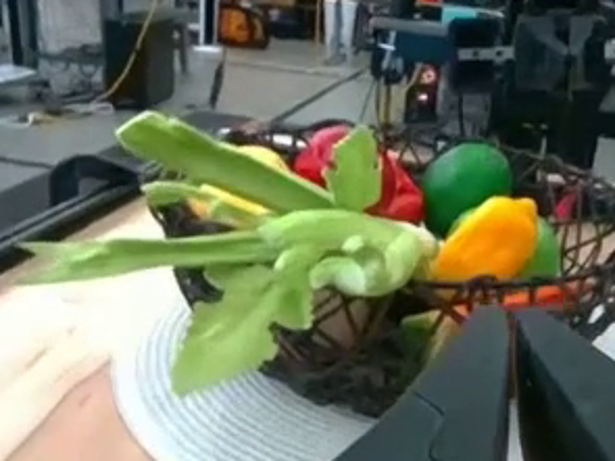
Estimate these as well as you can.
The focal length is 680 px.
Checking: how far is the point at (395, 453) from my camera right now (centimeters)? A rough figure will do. 6 cm
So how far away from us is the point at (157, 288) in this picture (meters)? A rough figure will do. 0.56 m
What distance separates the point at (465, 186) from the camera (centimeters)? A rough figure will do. 47 cm
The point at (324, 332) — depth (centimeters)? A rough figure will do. 36 cm
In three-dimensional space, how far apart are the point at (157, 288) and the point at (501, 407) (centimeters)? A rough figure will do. 51 cm
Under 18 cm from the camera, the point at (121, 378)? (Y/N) N
